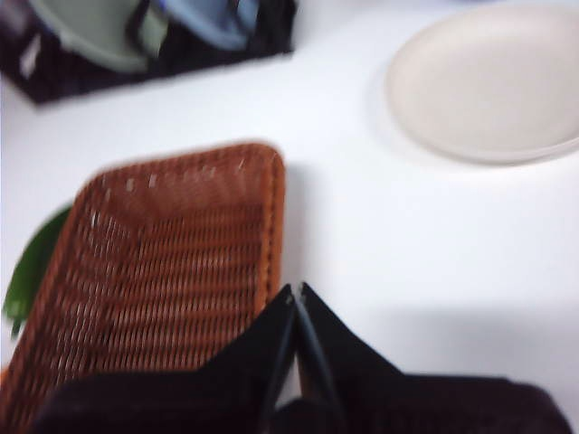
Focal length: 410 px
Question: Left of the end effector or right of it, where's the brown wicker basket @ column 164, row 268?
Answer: Left, I think.

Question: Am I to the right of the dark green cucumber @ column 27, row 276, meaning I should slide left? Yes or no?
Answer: yes

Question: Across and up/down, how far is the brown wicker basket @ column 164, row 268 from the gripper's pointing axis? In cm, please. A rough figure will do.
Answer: You'd move 12 cm to the left and 11 cm down.

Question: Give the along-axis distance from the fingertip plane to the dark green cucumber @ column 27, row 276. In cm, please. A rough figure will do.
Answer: Still 22 cm.

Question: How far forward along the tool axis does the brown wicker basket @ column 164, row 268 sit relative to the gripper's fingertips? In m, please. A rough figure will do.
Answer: Close to 0.23 m.

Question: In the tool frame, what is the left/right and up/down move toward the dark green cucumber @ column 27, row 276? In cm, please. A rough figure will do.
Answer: To line the gripper up with the dark green cucumber @ column 27, row 276 in its own frame, it should move 24 cm to the left and 11 cm down.

